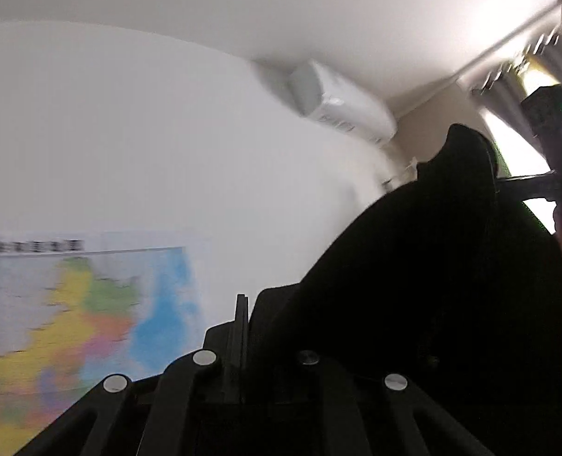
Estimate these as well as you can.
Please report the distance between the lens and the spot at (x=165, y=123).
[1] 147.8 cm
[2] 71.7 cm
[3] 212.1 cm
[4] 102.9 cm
2
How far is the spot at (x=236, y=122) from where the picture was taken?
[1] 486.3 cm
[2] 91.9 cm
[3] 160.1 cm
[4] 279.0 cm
2
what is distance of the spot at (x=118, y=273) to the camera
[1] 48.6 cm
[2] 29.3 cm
1
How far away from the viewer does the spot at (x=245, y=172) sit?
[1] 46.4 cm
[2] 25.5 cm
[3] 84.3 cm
3
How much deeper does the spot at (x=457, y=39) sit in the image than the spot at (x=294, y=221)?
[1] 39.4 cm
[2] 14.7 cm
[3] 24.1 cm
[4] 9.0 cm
1
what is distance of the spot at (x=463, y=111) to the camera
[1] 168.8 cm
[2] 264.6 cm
1
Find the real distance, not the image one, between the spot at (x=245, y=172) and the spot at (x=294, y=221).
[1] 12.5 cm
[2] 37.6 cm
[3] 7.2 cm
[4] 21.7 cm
4
